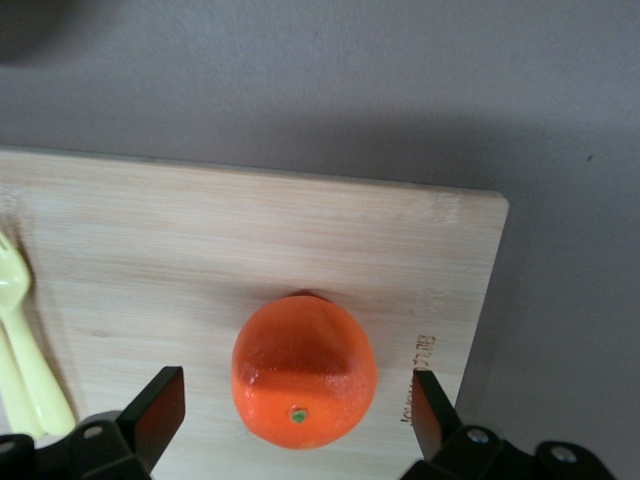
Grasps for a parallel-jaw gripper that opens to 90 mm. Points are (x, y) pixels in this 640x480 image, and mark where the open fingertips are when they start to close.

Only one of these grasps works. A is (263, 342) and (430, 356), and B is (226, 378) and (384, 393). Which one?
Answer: B

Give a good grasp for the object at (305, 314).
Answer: [[219, 351], [389, 375]]

